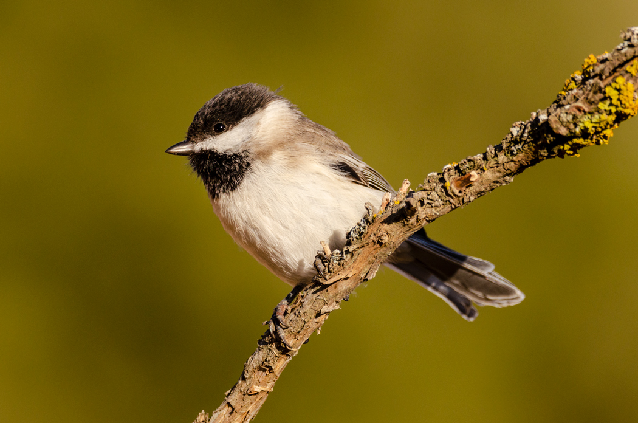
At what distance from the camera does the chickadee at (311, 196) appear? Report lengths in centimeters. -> ~15.9 cm
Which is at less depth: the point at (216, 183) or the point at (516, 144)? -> The point at (516, 144)
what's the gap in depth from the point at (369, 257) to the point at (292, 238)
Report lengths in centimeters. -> ~2.5 cm
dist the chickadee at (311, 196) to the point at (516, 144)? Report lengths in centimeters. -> ~6.1 cm
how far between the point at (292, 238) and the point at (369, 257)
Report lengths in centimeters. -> ~3.1 cm
